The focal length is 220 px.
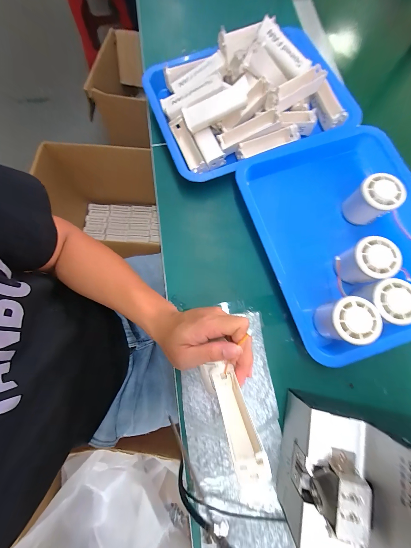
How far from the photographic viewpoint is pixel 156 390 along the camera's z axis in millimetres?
446

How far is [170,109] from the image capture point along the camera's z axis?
1.217 feet

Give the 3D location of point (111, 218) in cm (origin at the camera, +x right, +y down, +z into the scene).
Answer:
(-45.7, -27.3, 106.9)

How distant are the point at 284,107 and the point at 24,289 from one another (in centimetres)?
45.5

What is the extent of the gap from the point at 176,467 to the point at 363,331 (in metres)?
0.62

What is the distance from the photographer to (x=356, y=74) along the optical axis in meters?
1.14

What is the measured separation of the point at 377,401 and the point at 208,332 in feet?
0.88

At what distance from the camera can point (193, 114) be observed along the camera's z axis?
35.7 centimetres

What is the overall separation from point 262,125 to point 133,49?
0.92 m

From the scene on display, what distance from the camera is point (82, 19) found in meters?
1.31

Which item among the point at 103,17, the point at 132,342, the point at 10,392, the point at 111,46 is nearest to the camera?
the point at 10,392

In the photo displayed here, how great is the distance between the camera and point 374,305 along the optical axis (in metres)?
0.27

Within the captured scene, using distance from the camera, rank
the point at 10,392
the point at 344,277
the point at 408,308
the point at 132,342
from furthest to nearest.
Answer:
the point at 132,342 → the point at 344,277 → the point at 408,308 → the point at 10,392

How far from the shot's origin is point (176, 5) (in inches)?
21.10

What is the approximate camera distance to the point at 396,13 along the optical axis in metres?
0.87

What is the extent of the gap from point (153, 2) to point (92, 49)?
4.203 ft

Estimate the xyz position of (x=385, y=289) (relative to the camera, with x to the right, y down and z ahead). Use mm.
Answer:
(229, 19, 279)

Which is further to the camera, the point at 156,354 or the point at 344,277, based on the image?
the point at 156,354

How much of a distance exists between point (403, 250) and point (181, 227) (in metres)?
0.36

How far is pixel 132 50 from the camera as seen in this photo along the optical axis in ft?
2.89

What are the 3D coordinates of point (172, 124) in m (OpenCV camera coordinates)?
(-0.057, -0.258, 0.376)

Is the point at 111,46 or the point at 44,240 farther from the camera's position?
the point at 111,46

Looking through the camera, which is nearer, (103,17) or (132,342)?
(132,342)
